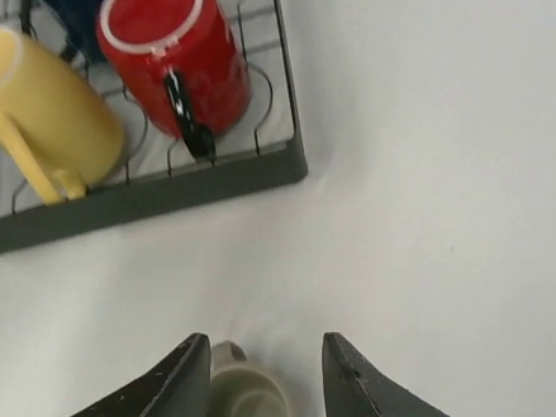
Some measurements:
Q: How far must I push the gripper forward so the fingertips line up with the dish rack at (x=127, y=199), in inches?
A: approx. 7.3 inches
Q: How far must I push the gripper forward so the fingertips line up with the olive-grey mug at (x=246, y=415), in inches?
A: approx. 2.4 inches
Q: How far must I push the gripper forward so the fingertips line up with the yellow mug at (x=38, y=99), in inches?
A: approx. 8.4 inches
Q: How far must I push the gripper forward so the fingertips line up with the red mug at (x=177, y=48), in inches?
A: approx. 8.9 inches
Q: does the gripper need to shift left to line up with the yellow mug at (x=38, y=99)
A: yes
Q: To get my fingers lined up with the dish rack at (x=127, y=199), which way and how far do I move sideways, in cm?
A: left 10.2 centimeters
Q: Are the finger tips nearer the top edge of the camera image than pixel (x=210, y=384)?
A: yes
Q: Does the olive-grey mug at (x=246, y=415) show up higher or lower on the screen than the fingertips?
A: lower
